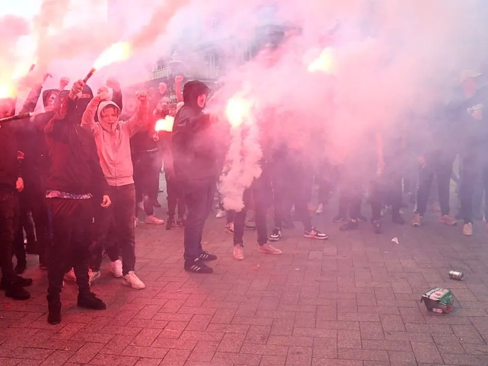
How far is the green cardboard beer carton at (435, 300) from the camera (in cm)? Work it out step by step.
Opposite edges: (420, 300), (453, 300)
Real size ≈ 27.4 cm
Size in the image = 453 − 420 = 33 px
Focal length ≈ 450 px
Distance = focal length × real size ÷ size in the image = 450 × 27.4 ÷ 33 = 373.6 cm
